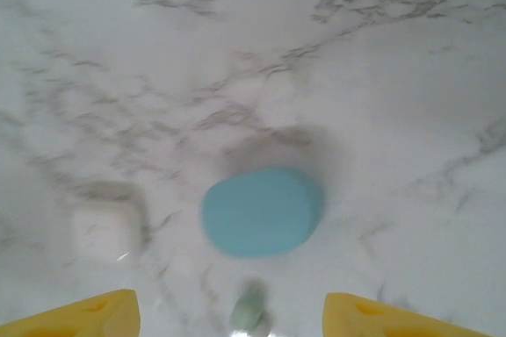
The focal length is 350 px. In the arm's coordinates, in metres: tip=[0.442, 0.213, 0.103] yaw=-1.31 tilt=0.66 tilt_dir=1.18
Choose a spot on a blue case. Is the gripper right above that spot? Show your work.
Blue case: at (262, 211)
Going straight down, the gripper lands at: (327, 235)
Error right in the image ≈ -0.023 m
Error up in the image ≈ 0.014 m
Image right, in the arm's axes = (cos(yaw), sin(yaw)) = (cos(-1.31), sin(-1.31)) = (0.258, -0.966)
Image up, in the arm's axes = (-sin(yaw), cos(yaw)) = (0.966, 0.258)
Move = error right × image right + error up × image up = -0.023 × (0.258, -0.966) + 0.014 × (0.966, 0.258) = (0.008, 0.026) m
Target = tip + move = (0.442, 0.213) + (0.008, 0.026) = (0.450, 0.239) m
Distance to move = √(0.008² + 0.026²) = 0.027 m
Lined up (within 0.02 m)? 0.027 ≥ 0.02, so no
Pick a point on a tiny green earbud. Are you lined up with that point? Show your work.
Tiny green earbud: at (249, 315)
Going straight down, the gripper lands at: (327, 235)
Error right in the image ≈ -0.038 m
Error up in the image ≈ -0.046 m
Image right, in the arm's axes = (cos(yaw), sin(yaw)) = (cos(-1.31), sin(-1.31)) = (0.258, -0.966)
Image up, in the arm's axes = (-sin(yaw), cos(yaw)) = (0.966, 0.258)
Move = error right × image right + error up × image up = -0.038 × (0.258, -0.966) + (-0.046) × (0.966, 0.258) = (-0.054, 0.025) m
Target = tip + move = (0.442, 0.213) + (-0.054, 0.025) = (0.388, 0.238) m
Distance to move = √((-0.054)² + 0.025²) = 0.060 m
Lined up (within 0.02 m)? 0.060 ≥ 0.02, so no
